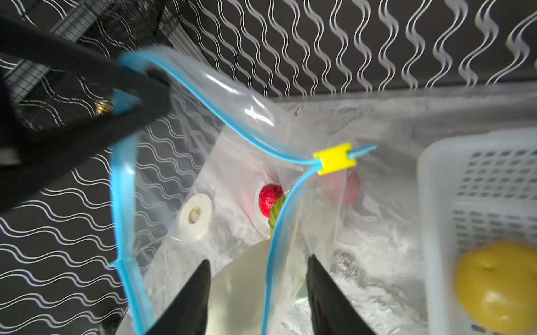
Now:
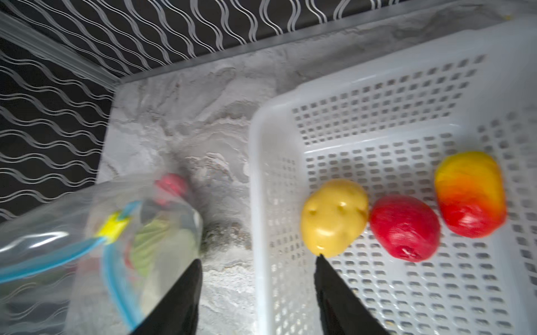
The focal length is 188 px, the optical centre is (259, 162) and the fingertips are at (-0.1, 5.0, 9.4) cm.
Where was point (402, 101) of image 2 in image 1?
out of view
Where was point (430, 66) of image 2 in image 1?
out of view
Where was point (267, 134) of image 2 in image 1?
[437, 171]
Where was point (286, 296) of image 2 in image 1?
out of view
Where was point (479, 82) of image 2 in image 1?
out of view
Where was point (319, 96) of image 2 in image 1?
[515, 145]
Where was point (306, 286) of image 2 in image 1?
out of view
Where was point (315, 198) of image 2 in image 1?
[486, 254]
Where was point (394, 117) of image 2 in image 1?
out of view
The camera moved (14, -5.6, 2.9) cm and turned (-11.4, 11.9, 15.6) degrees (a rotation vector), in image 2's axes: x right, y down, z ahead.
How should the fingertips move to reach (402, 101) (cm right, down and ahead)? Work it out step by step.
In image 1: out of view, so can't triangulate
Estimated depth: about 20.8 cm
Right of the camera: about 16.0 cm
Down from the camera: about -6.3 cm
From the fingertips = (right, down, depth) - fingertips = (16.0, -6.3, 20.8) - (-0.1, 5.0, 9.4) = (16.1, -11.3, 11.4) cm
Would closing now pinch that exact spot? no
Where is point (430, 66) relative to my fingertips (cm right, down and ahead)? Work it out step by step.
In image 1: out of view, so can't triangulate
Estimated depth: about 17.0 cm
Right of the camera: about 15.6 cm
Down from the camera: about -8.1 cm
From the fingertips = (right, down, depth) - fingertips = (15.6, -8.1, 17.0) - (-0.1, 5.0, 9.4) = (15.7, -13.1, 7.6) cm
Would closing now pinch that exact spot? no
